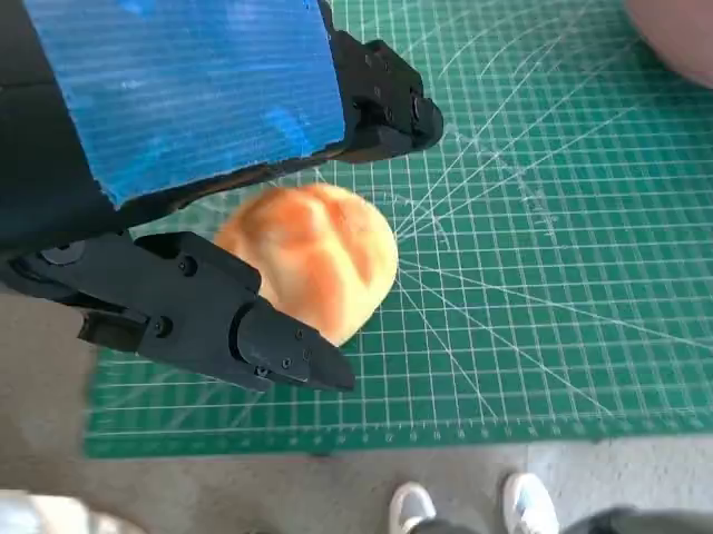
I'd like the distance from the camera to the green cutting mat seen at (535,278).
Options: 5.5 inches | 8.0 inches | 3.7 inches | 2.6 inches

8.0 inches

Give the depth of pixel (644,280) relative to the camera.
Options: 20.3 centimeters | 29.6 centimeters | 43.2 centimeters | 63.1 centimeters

20.3 centimeters

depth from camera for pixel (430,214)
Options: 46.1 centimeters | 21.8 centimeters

21.8 centimeters

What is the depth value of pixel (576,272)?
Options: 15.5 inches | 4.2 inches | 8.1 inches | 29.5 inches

8.1 inches

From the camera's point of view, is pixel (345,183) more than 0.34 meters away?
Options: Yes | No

No

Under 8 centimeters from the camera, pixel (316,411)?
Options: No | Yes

No

